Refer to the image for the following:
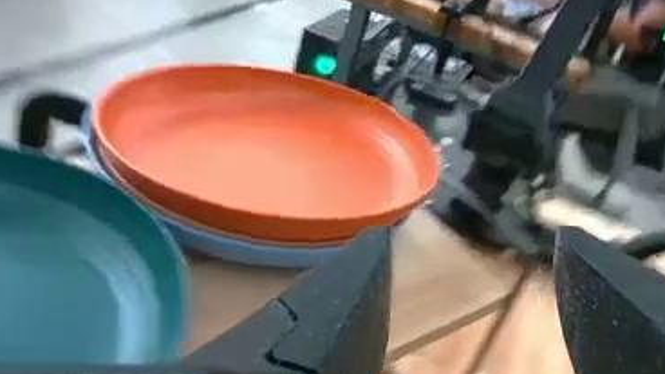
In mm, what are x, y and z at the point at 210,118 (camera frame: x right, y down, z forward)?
(-80, -47, 409)

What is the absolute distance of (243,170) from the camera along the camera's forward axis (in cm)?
37.6

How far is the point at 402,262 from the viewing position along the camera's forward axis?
363 mm

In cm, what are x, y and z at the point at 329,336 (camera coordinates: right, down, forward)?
(0.0, 1.6, 6.6)

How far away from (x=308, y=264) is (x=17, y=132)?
0.453m

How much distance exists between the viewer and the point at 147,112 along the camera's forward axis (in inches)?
14.90

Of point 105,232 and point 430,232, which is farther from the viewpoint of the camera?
point 430,232

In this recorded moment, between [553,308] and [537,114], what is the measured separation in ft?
0.681

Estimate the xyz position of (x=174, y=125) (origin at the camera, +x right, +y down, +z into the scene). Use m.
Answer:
(-0.098, -0.040, 0.389)

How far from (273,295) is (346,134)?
152 millimetres

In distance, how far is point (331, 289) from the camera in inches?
3.08

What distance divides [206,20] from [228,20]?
0.117 m

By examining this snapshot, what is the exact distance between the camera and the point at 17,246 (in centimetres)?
28.0

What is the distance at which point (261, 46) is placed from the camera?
311.1 centimetres

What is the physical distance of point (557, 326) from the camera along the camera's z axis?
579mm

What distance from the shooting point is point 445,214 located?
67.4 cm

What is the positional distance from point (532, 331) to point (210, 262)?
0.370 metres

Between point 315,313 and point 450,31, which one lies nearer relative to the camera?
point 315,313

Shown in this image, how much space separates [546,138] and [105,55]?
238.1 cm

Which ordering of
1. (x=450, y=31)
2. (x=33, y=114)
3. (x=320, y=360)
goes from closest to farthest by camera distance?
(x=320, y=360), (x=33, y=114), (x=450, y=31)

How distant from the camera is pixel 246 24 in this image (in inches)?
130.66

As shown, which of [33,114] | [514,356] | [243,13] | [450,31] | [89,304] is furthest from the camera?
[243,13]

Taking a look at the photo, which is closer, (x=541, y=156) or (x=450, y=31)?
(x=541, y=156)
